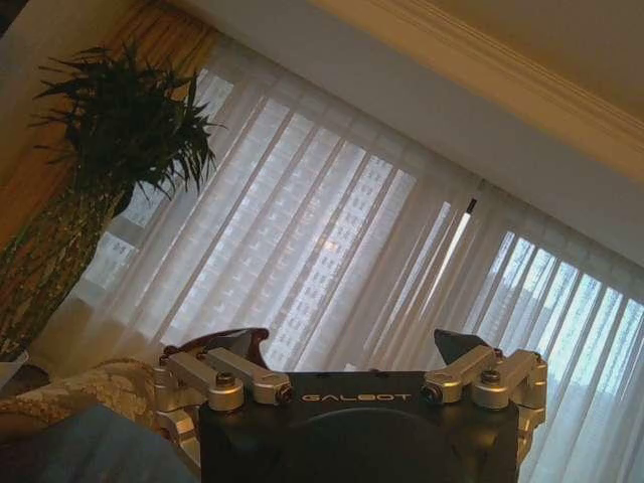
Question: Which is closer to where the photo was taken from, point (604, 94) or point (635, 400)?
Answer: point (604, 94)

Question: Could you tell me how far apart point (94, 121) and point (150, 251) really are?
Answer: 3.1 feet

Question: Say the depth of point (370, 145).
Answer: 8.3 feet

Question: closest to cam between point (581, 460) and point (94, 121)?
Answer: point (94, 121)

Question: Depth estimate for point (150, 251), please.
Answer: 7.7 feet

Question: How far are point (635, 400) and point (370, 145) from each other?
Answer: 7.6 feet

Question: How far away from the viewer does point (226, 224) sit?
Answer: 7.8 feet

